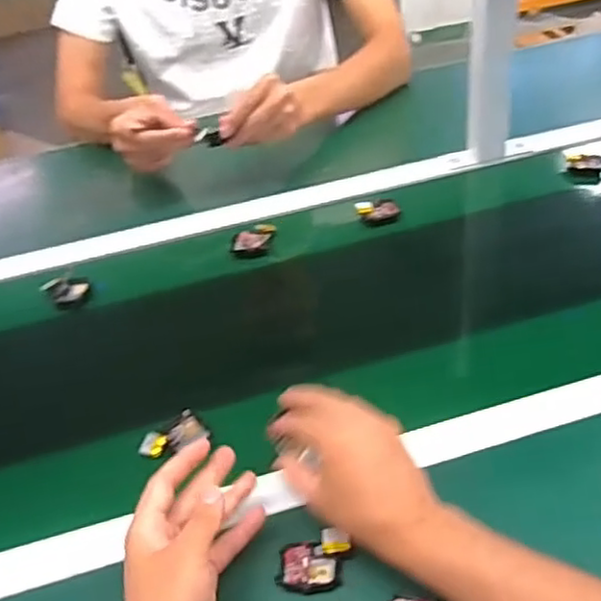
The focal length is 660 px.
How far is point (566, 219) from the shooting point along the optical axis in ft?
2.996

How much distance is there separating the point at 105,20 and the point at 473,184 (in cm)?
59.2

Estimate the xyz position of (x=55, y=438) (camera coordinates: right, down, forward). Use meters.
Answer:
(-0.412, 0.240, 1.147)

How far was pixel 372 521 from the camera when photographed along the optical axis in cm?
41.0

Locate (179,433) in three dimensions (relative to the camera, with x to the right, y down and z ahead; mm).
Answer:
(-105, 120, 585)

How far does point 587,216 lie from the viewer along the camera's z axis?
0.896 meters

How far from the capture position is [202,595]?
0.396 m

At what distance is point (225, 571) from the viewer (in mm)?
457

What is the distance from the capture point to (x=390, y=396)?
124.1cm

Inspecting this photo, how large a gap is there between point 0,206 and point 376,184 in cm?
53.0

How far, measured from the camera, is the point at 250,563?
46.4 cm

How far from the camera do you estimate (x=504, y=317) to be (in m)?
1.039

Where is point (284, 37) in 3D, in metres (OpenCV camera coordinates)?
(-0.016, -0.381, 1.085)

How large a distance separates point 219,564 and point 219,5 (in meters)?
0.859

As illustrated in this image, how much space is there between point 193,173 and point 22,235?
0.262 meters

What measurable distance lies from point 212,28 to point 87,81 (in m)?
0.200

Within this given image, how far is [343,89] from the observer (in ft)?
3.291
